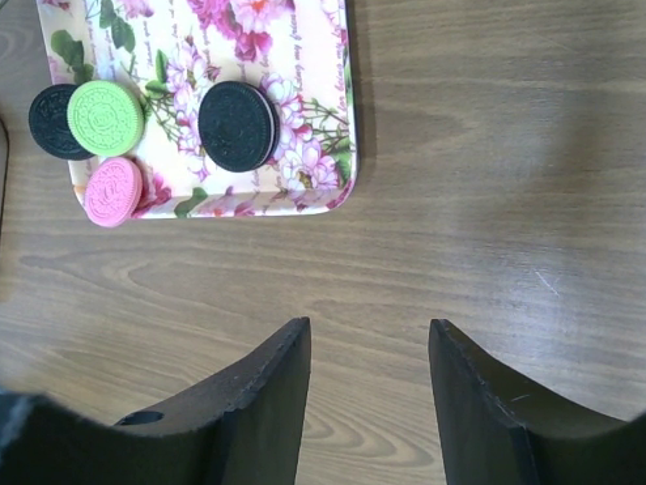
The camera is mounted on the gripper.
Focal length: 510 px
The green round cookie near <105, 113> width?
It's about 4.6 cm across.
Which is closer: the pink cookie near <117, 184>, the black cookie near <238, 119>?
That would be the black cookie.
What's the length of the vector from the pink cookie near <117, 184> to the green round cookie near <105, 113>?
Around 4.3 cm.
